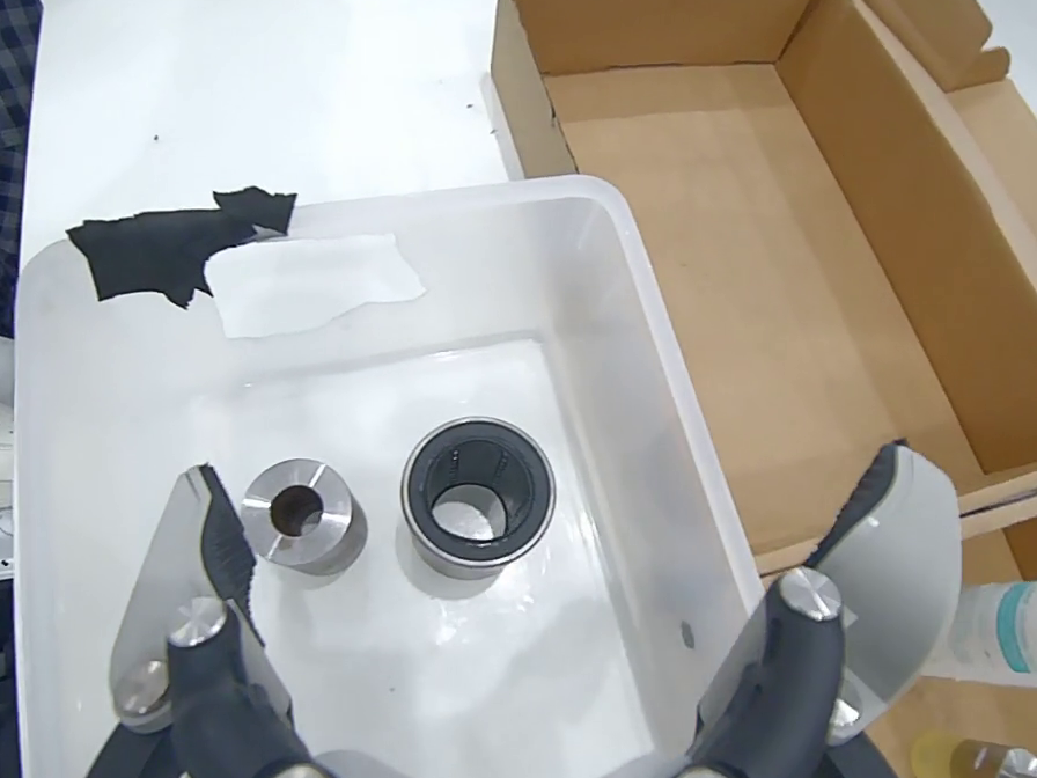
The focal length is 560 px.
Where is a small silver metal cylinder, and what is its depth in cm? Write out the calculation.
Location: (301, 514)
Edges: (288, 566), (322, 464)
Span in the image = sqrt((322 - 288)**2 + (566 - 464)**2) = 108 px
Actual span ~ 3.7 cm
Depth = focal length * actual span / span in the image = 560 * 3.7 / 108 = 19.2 cm
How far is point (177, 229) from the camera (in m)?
0.167
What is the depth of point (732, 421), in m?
0.282
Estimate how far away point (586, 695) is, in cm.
23.5
